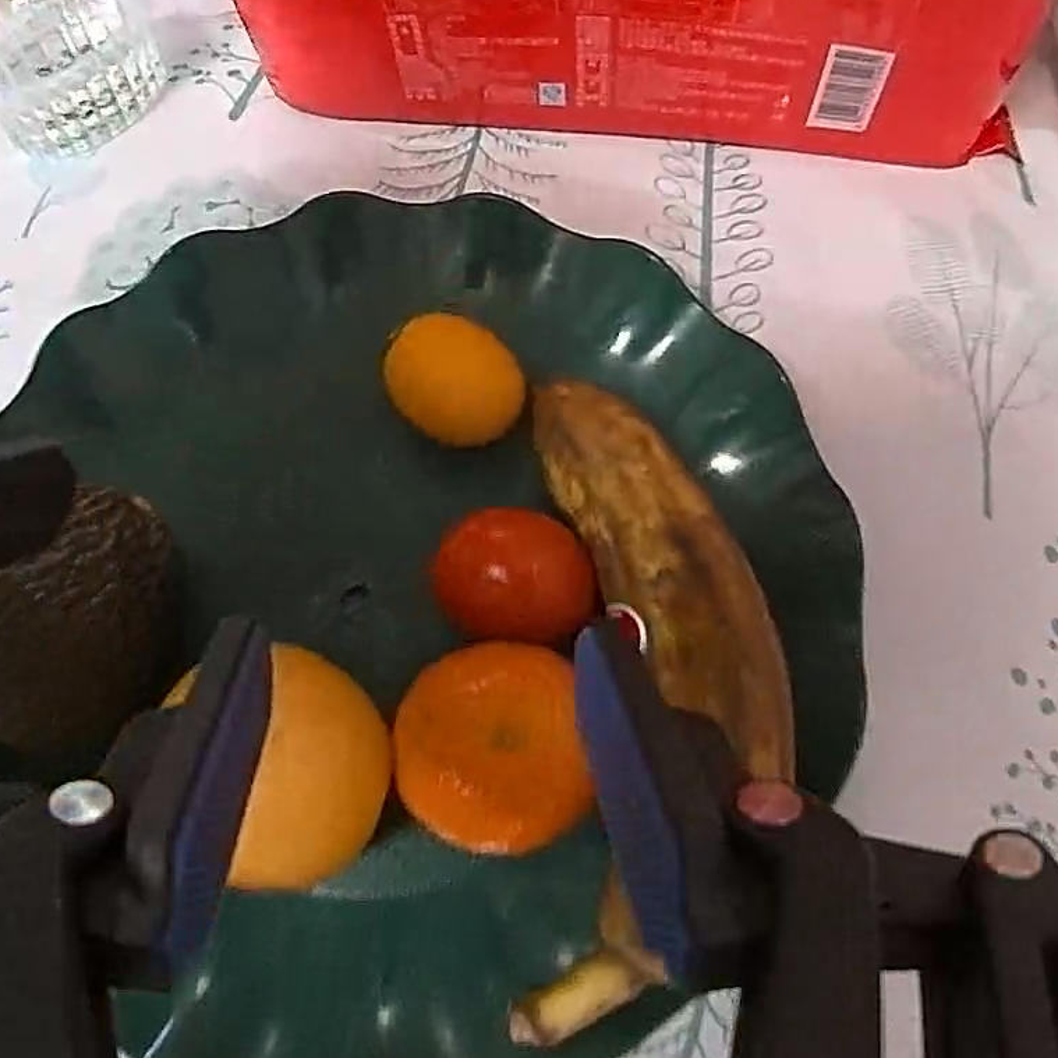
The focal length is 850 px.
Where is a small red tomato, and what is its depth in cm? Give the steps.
Pixel: (515, 575)
Edge pixels: (431, 567), (595, 582)
Size in the image = √((595 − 431)² + (582 − 567)²) = 165 px
Actual size ≈ 3.6 cm
Depth = focal length × actual size / size in the image = 850 × 3.6 / 165 = 18.5 cm
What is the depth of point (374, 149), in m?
0.30
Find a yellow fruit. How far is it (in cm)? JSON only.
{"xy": [329, 757], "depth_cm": 15.2}
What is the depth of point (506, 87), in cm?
27.3
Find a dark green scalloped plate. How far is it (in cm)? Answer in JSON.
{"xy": [220, 392], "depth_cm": 24.3}
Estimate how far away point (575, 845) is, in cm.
17.3
